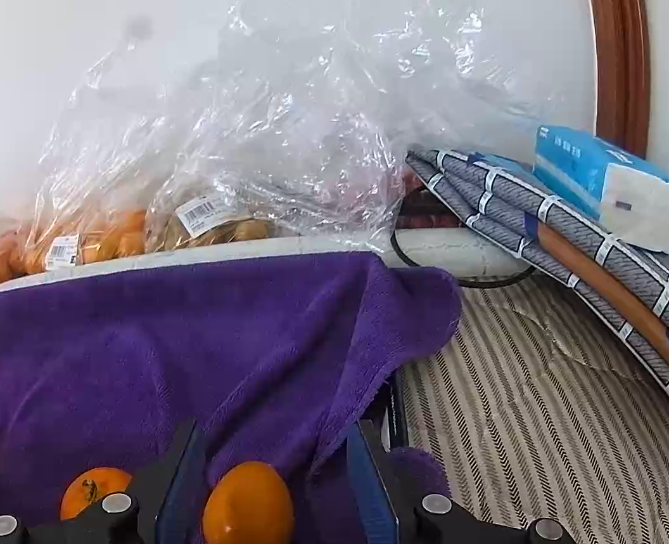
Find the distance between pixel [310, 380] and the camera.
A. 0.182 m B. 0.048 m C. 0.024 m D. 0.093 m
A

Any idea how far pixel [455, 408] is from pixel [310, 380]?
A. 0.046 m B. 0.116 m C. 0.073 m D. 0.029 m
C

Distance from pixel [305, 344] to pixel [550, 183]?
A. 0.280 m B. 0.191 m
A

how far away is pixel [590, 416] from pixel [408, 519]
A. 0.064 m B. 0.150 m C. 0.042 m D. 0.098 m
B

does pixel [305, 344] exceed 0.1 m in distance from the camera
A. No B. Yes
B

